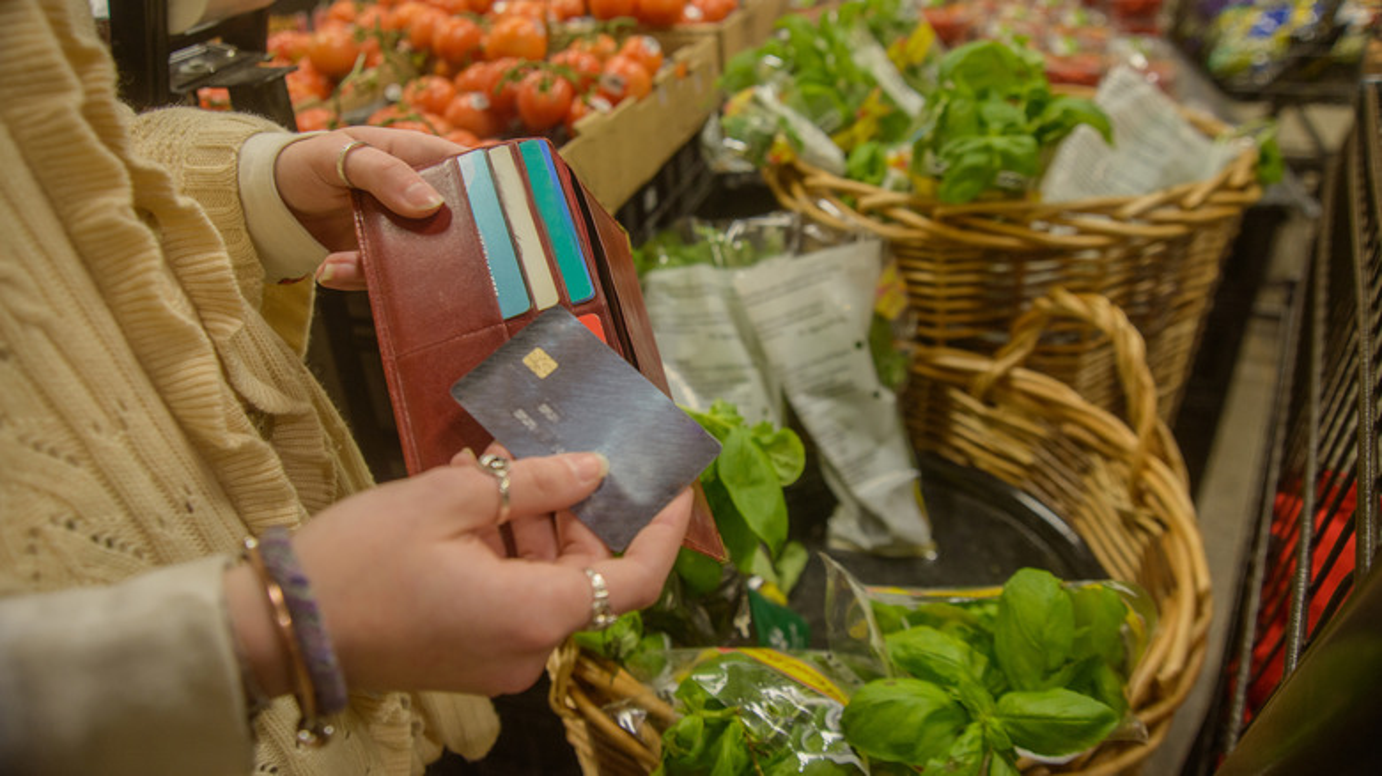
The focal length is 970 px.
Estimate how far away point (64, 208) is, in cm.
33.8
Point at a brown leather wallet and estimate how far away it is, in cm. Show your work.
Location: (496, 291)
Edge pixels: (419, 170), (713, 557)
Size in pixels = sqrt((713 - 419)^2 + (557 - 170)^2) = 486 px
True size ≈ 20.5 cm
Distance = focal length * true size / size in pixels = 970 * 20.5 / 486 = 40.9 cm
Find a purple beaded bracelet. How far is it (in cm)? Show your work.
Location: (305, 620)
Edge pixels: (271, 528), (339, 711)
Size in pixels = sqrt((339 - 271)^2 + (711 - 528)^2) = 195 px
True size ≈ 6.3 cm
Distance = focal length * true size / size in pixels = 970 * 6.3 / 195 = 31.3 cm
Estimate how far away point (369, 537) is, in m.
0.321
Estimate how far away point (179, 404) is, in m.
0.374
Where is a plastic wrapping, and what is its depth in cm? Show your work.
Location: (798, 355)
Edge pixels: (695, 224), (932, 550)
Size in pixels = sqrt((932 - 695)^2 + (550 - 224)^2) = 403 px
True size ≈ 29.5 cm
Distance = focal length * true size / size in pixels = 970 * 29.5 / 403 = 71.0 cm
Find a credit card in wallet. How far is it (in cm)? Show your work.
Location: (587, 417)
Edge pixels: (495, 353), (683, 488)
Size in pixels = sqrt((683 - 495)^2 + (488 - 353)^2) = 231 px
True size ≈ 9.3 cm
Distance = focal length * true size / size in pixels = 970 * 9.3 / 231 = 39.1 cm
